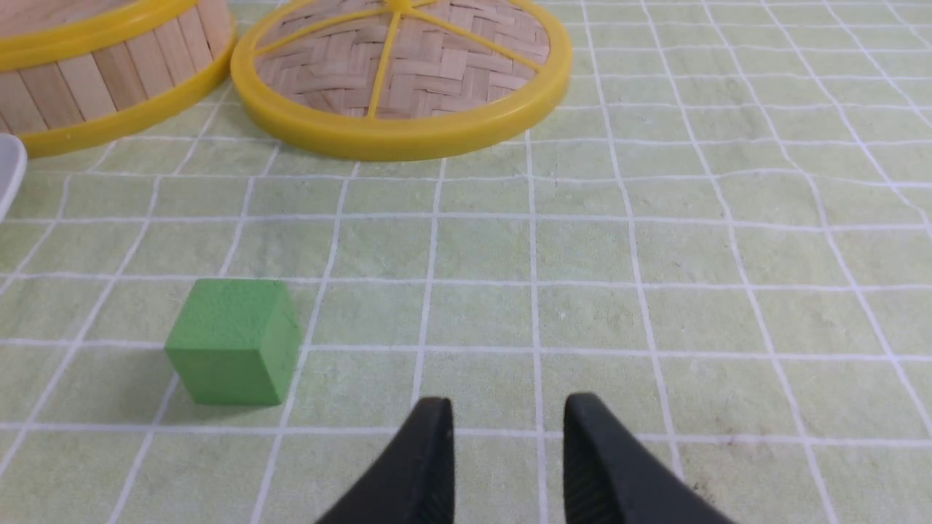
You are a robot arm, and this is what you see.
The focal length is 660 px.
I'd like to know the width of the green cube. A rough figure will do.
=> Approx. 0.05 metres.
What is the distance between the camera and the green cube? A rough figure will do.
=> Approx. 0.23 metres.
